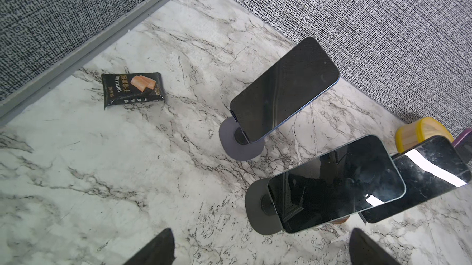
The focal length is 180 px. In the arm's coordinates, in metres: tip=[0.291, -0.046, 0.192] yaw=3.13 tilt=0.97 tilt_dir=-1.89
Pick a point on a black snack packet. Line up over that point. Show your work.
Black snack packet: pixel (127, 88)
Going straight down, the gripper lands at: (207, 229)
Gap right in the image ≈ -0.134 m
Gap up in the image ≈ 0.171 m
Image right, in the arm's axes = (cos(yaw), sin(yaw)) = (cos(3.13), sin(3.13)) = (-1.000, 0.012)
Image up, in the arm's axes = (-sin(yaw), cos(yaw)) = (-0.012, -1.000)
Move = gap right · image right + gap up · image up = -0.134 · (-1.000, 0.012) + 0.171 · (-0.012, -1.000) = (0.132, -0.173) m
Target = tip + move = (0.291, -0.046) + (0.132, -0.173) = (0.423, -0.219) m
Distance to move = √(0.132² + (-0.173)²) = 0.218 m
Lined up before moving (within 0.02 m)? 0.218 ≥ 0.02, so no
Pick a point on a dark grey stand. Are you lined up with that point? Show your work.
Dark grey stand: pixel (261, 212)
Going straight down, the gripper lands at: (207, 229)
Gap right in the image ≈ 0.081 m
Gap up in the image ≈ 0.021 m
Image right, in the arm's axes = (cos(yaw), sin(yaw)) = (cos(3.13), sin(3.13)) = (-1.000, 0.012)
Image up, in the arm's axes = (-sin(yaw), cos(yaw)) = (-0.012, -1.000)
Move = gap right · image right + gap up · image up = 0.081 · (-1.000, 0.012) + 0.021 · (-0.012, -1.000) = (-0.081, -0.020) m
Target = tip + move = (0.291, -0.046) + (-0.081, -0.020) = (0.210, -0.066) m
Distance to move = √((-0.081)² + (-0.020)²) = 0.083 m
Lined up (within 0.02 m)? 0.083 ≥ 0.02, so no
